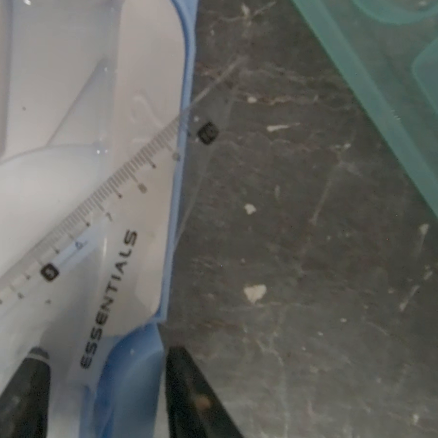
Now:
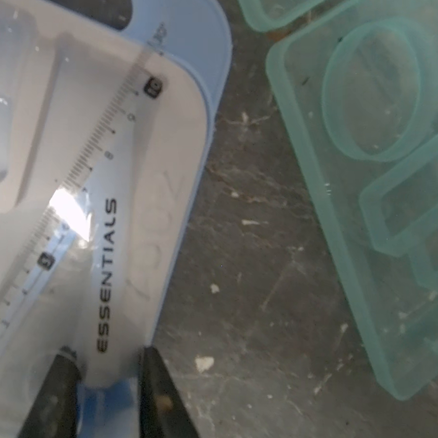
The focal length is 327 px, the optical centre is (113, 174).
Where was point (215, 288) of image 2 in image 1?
[250, 208]
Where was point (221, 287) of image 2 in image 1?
[258, 205]
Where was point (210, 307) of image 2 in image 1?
[250, 230]
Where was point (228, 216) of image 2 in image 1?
[249, 125]
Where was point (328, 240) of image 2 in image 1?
[381, 128]
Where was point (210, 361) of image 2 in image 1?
[262, 288]
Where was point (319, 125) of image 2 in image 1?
out of view
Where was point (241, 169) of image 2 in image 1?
[253, 70]
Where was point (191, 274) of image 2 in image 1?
[219, 197]
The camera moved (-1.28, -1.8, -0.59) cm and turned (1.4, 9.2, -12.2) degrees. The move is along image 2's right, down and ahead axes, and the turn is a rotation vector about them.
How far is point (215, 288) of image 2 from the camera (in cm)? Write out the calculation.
Same point in image 1: (250, 208)
Lens distortion: small, but non-square pixels can throw off triangulation
Depth: about 11.9 cm
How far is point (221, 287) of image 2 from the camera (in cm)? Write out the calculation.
Same point in image 1: (258, 205)
Lens distortion: small, but non-square pixels can throw off triangulation
Depth: about 11.9 cm
